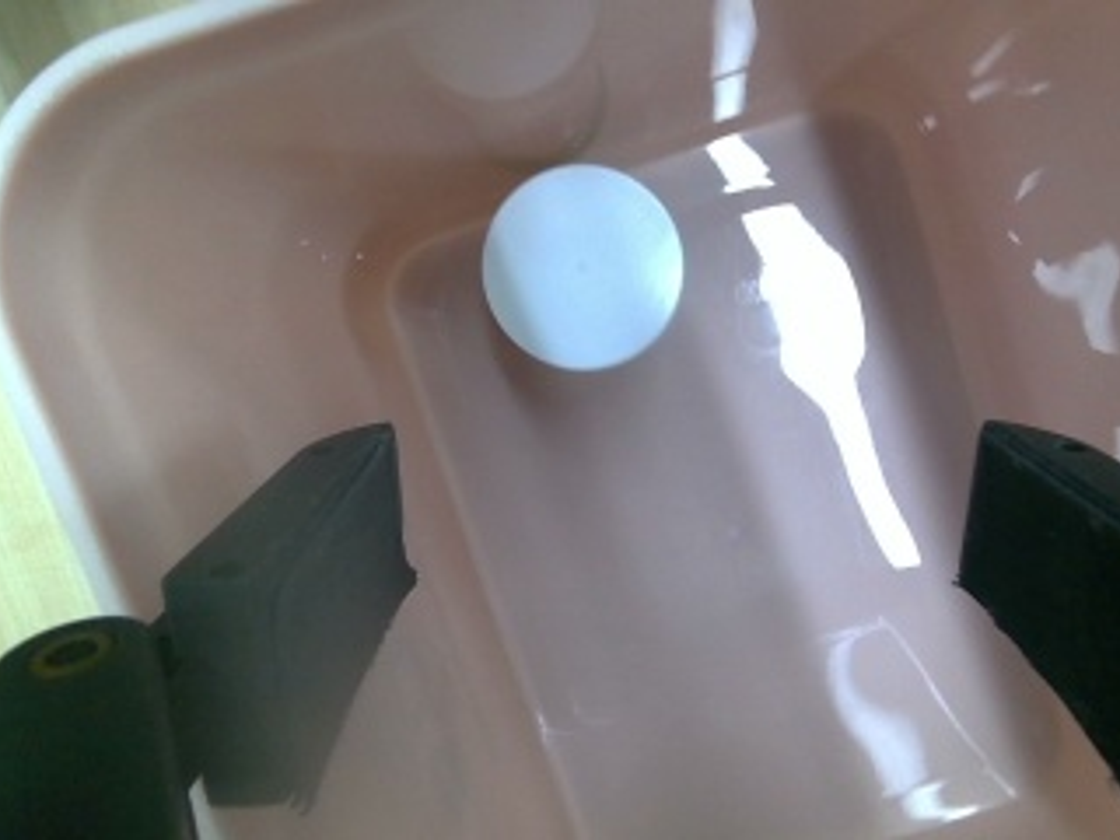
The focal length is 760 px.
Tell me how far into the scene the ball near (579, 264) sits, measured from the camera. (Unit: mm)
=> 151
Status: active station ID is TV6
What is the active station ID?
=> The active station ID is TV6.
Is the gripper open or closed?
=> The gripper is open, with a wide gap between its jaws.
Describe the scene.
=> A round white object, which looks like a ball, sits in a pinkish-brown plastic tub with a pale rim. Two dark gripper jaws reach in from the left and right, and bright light reflects off the tub's shiny surface. A bit of light wood-like surface shows outside the tub at the left.
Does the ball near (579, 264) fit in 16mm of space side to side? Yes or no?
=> No.
